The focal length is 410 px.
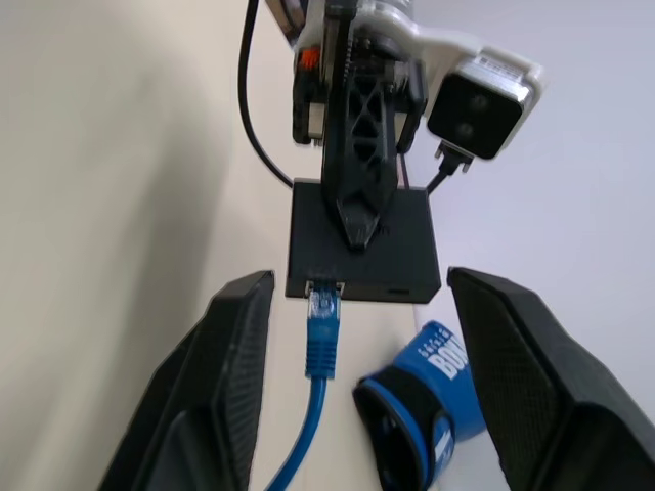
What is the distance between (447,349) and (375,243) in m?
0.430

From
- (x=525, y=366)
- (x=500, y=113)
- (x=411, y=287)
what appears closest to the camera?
(x=525, y=366)

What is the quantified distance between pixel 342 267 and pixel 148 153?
0.203 meters

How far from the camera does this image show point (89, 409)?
183 millimetres

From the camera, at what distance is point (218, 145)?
35.9 centimetres

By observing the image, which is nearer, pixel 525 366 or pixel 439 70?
pixel 525 366

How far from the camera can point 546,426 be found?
0.206ft

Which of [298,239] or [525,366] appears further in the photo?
[298,239]

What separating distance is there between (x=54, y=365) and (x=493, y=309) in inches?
7.19

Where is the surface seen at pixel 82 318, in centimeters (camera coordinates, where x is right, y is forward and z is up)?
(-11.5, 19.3, -3.5)

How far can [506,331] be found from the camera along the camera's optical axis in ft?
0.241

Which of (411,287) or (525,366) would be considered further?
(411,287)

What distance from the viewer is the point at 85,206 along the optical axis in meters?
0.215

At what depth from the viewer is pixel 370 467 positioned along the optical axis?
42.9 centimetres

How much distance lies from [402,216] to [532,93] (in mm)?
96

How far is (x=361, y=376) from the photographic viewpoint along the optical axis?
0.484 metres

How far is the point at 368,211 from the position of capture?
5.37 inches

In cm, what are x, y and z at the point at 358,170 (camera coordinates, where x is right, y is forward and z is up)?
(1.2, 13.6, 2.5)

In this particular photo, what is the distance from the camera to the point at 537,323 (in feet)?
0.230

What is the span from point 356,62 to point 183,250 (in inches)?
6.90

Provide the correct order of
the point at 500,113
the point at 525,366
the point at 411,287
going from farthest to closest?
the point at 500,113, the point at 411,287, the point at 525,366

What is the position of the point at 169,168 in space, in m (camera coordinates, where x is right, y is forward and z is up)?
(-0.110, 0.290, 0.056)

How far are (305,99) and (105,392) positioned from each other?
0.542ft
